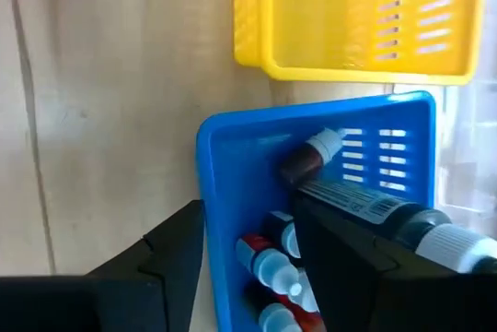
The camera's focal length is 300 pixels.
Sideways move to line up with the small bottles at [366, 207], please. A rough figure will do.

5 centimetres right

How far must the jaws travel forward to reach the level of the small bottles at [366, 207]? A rough figure will do.

2 centimetres

How far off is the blue basket at [238, 158] from whoever took this picture? A rough figure will do.

17 centimetres

